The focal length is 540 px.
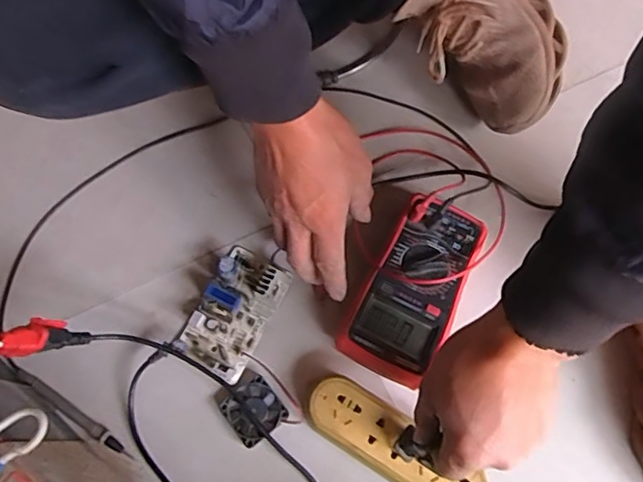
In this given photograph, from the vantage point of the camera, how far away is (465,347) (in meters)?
0.373

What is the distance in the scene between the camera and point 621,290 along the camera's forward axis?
0.287 meters

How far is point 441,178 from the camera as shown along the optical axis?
0.570 m

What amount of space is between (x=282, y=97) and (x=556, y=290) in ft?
0.666

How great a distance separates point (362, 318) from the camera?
0.495 meters

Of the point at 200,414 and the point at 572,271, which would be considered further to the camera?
the point at 200,414

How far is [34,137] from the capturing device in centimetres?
56.7

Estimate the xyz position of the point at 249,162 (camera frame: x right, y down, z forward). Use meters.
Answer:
(-0.081, -0.087, 0.600)

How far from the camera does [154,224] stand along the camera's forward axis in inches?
22.67

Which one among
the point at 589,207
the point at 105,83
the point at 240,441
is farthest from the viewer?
the point at 240,441

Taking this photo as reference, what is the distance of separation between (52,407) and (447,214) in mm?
423

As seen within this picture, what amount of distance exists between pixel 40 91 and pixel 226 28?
13.1cm

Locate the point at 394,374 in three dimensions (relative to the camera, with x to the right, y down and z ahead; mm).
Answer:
(65, 119, 485)

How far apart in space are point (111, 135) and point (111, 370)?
25.3 centimetres

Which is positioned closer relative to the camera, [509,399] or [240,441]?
[509,399]

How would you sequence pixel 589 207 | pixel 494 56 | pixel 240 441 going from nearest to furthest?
pixel 589 207
pixel 240 441
pixel 494 56

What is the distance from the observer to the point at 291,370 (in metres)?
0.525

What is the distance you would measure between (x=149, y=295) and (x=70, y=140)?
0.192 meters

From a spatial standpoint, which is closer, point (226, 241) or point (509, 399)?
point (509, 399)

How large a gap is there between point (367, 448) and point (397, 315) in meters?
0.120

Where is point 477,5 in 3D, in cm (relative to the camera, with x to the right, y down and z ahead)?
(14.9, -22.5, 52.6)

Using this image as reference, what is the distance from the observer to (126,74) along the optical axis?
0.356 meters

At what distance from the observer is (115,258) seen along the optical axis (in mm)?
559
